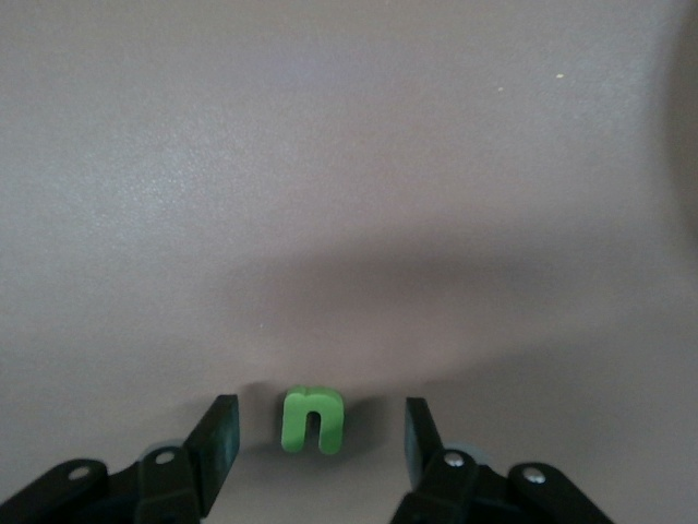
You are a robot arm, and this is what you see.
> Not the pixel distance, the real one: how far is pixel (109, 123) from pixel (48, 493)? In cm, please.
12.4
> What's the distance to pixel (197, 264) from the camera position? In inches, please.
6.4
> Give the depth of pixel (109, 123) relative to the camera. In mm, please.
158
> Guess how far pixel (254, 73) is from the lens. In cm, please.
15.8
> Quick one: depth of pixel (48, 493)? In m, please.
0.098
